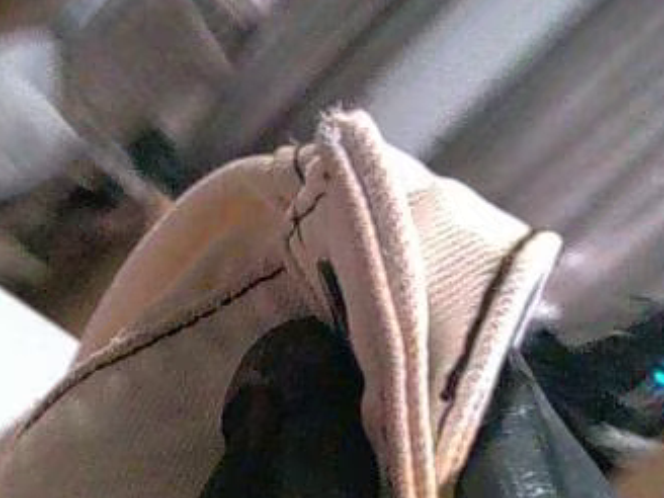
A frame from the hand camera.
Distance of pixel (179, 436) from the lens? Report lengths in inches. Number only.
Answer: 4.3
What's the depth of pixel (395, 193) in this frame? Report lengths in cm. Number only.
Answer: 7.5
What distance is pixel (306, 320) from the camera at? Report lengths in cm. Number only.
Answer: 8.3
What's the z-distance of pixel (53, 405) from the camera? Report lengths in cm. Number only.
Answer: 12.0
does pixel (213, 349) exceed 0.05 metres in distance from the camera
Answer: Yes.
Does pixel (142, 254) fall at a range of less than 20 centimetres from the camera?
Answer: Yes.
